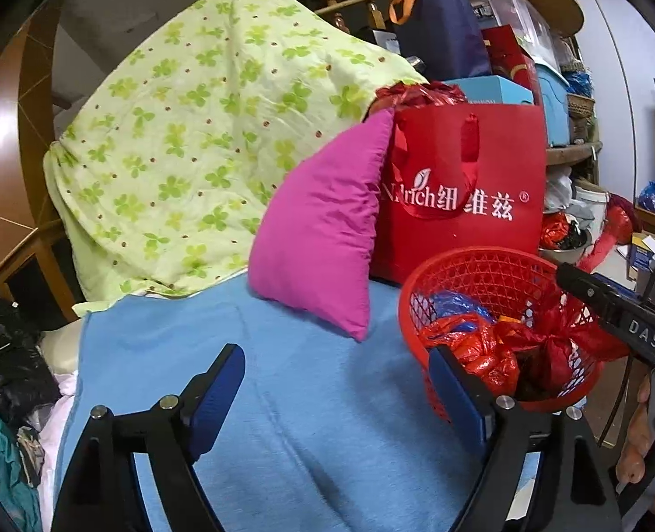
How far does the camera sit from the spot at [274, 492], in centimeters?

21.0

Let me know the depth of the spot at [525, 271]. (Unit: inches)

11.2

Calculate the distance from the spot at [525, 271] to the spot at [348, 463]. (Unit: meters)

0.324

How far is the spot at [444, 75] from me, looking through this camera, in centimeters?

54.2

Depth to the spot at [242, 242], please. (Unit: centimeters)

90.9

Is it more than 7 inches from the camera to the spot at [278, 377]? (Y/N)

Y.

